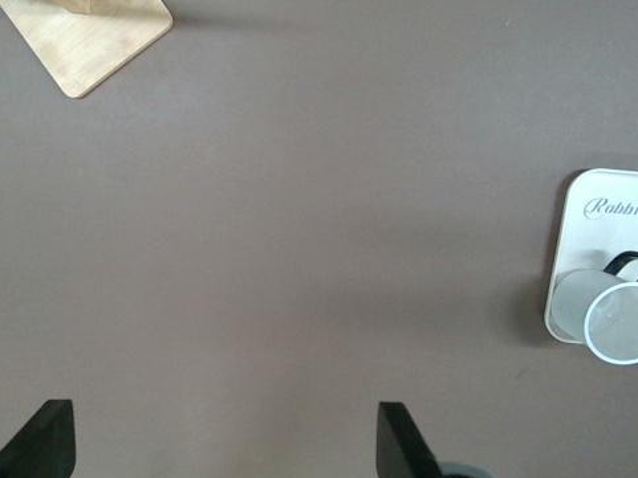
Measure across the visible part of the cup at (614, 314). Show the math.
Real size ≈ 10.9 cm
Edge pixels: (597, 270), (633, 363)
Size in the image = √((633 − 597)² + (363 − 270)²) = 100 px
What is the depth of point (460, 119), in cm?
62.2
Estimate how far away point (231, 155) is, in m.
0.64
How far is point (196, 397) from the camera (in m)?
0.69
